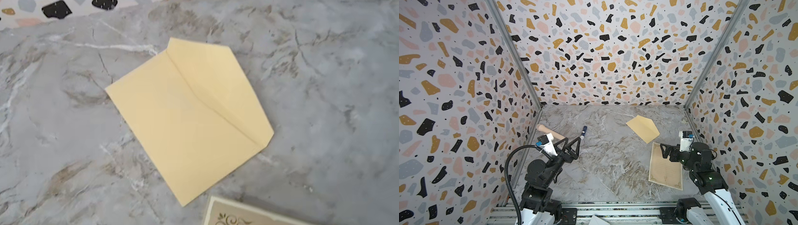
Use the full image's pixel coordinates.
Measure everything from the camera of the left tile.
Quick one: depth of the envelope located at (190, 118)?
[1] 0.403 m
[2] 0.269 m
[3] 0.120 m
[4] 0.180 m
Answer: 1
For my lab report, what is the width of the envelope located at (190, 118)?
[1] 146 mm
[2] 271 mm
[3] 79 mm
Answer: 1
